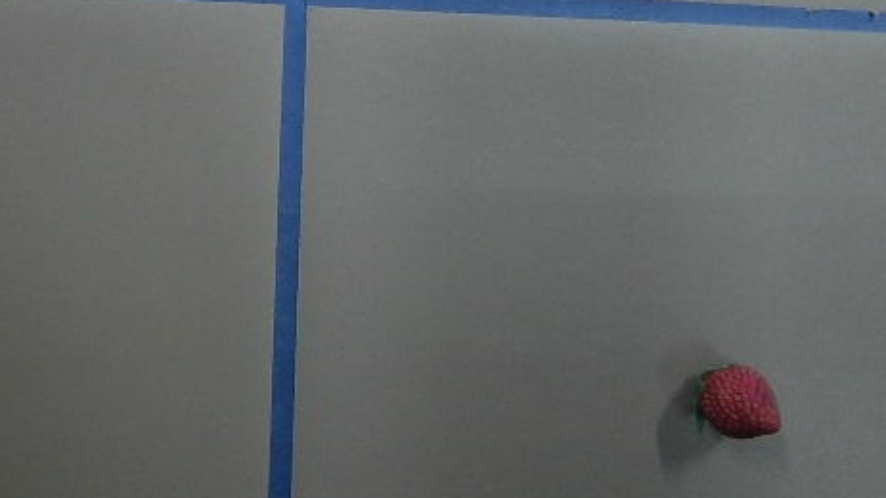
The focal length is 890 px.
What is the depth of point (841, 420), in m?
0.41
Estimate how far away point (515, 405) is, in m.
0.39
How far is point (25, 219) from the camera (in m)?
0.37
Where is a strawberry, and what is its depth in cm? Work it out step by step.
Position in the image: (737, 405)
Edge pixels: (739, 366), (739, 437)
Apparent size = 437 - 366 = 71 px
Real size ≈ 2.9 cm
Depth = focal length · real size / apparent size = 890 · 2.9 / 71 = 36.4 cm
